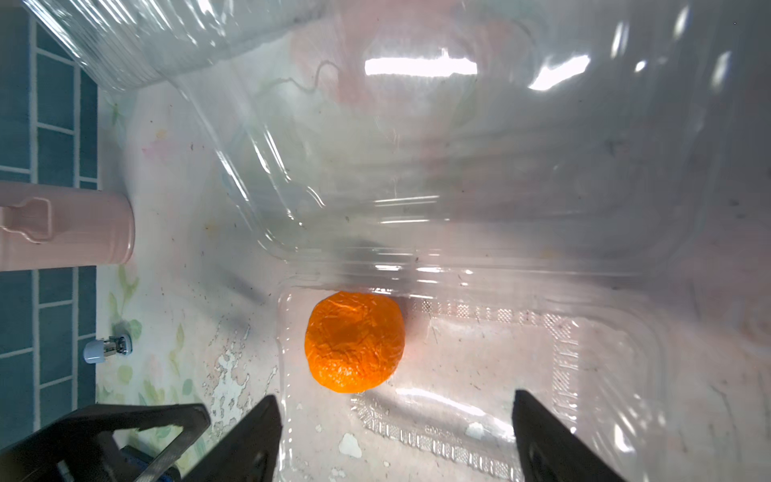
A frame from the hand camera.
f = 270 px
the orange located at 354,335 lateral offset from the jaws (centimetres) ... left: 1.7
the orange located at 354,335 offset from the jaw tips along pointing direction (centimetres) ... 3.9
